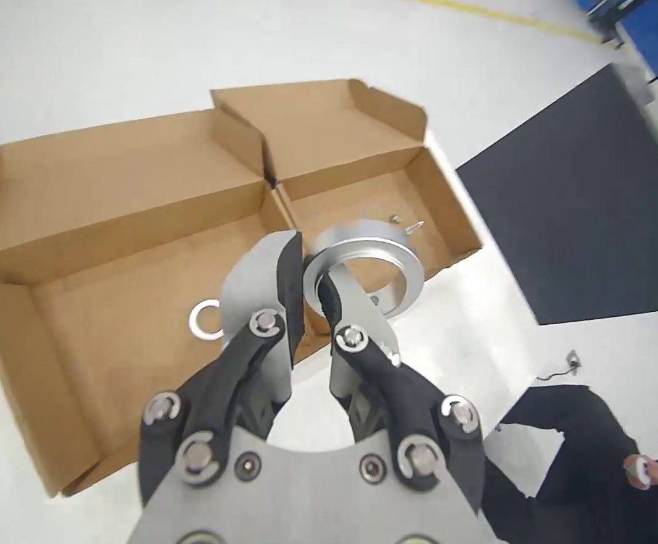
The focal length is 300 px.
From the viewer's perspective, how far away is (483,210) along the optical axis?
1.251m

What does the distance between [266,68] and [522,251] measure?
144.7 centimetres

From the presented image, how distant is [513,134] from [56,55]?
5.845 feet

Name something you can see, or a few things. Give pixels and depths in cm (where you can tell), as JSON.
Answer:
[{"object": "large metal ring", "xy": [364, 268]}, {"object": "flat washer", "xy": [204, 320], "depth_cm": 36.6}]

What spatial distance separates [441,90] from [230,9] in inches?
56.73

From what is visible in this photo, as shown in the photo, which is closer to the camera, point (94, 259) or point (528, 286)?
point (94, 259)

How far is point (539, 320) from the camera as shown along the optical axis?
1.222m

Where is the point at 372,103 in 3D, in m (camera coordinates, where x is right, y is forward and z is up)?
(0.090, 0.601, 0.349)

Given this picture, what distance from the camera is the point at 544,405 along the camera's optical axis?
1.046 m

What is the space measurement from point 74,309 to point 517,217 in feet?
4.403

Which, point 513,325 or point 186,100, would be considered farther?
point 186,100

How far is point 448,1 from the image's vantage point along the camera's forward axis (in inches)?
96.43

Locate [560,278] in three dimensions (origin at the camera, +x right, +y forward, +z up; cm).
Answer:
(85.1, 110.6, -2.5)

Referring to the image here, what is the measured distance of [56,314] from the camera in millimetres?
300

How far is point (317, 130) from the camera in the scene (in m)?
0.512

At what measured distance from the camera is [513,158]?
109.3cm

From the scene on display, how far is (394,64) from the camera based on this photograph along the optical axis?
6.121 ft

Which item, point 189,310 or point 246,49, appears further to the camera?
point 246,49
